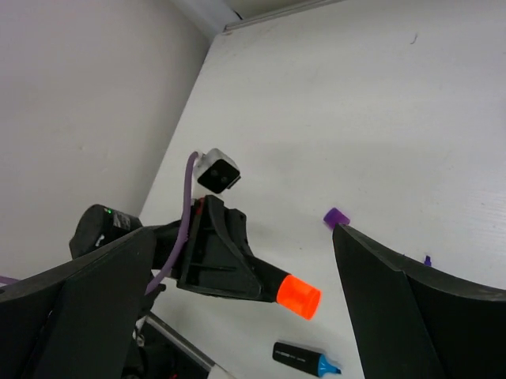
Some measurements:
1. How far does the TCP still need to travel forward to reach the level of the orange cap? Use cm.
1.4 centimeters.
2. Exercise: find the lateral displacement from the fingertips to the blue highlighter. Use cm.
7.8 centimeters right.
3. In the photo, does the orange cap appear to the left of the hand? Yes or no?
No.
